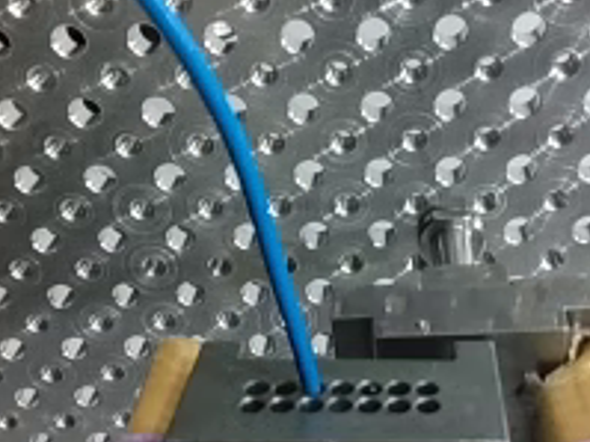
viewer distance to the spot at pixel <137, 78> (cm): 25
the spot at pixel <60, 19> depth value (cm): 24
greater camera distance (the spot at pixel <410, 102>, the spot at pixel <280, 327>): spot at pixel <280, 327>
camera depth of the spot at pixel <1, 416> (cm): 31
estimated 3D distance, the spot at pixel <34, 87> to the spot at pixel <410, 102> (cm): 10
the spot at pixel <262, 315> distance from viewpoint (cm): 28
the spot at pixel <34, 87> distance from lens (cm): 25
